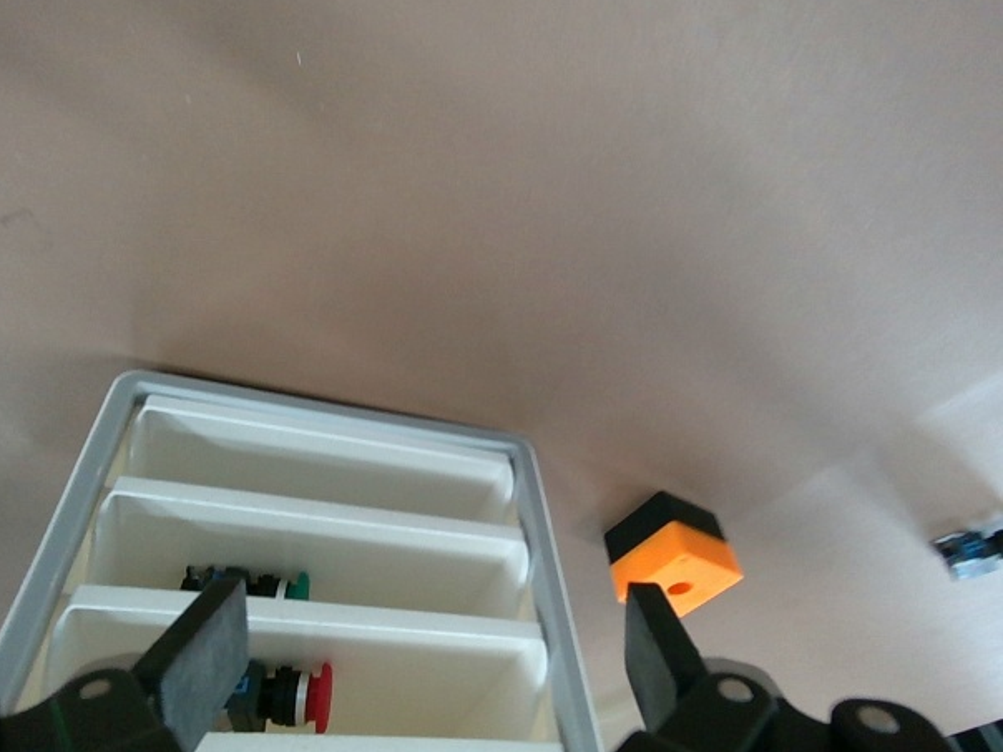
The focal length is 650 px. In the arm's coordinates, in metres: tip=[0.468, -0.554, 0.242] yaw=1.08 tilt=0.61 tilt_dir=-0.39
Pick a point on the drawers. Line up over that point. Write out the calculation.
Drawers: at (321, 540)
Where the gripper would land: (422, 198)
Error right in the image ≈ -0.078 m
Error up in the image ≈ -0.186 m
Image right, in the arm's axes = (cos(yaw), sin(yaw)) = (cos(1.08), sin(1.08)) = (0.471, 0.882)
Image up, in the arm's axes = (-sin(yaw), cos(yaw)) = (-0.882, 0.471)
Move = error right × image right + error up × image up = -0.078 × (0.471, 0.882) + (-0.186) × (-0.882, 0.471) = (0.127, -0.156) m
Goal = tip + move = (0.468, -0.554) + (0.127, -0.156) = (0.595, -0.710) m
Distance to move = √(0.127² + (-0.156)²) = 0.201 m
Lined up before the move (within 0.02 m)? 0.201 ≥ 0.02, so no
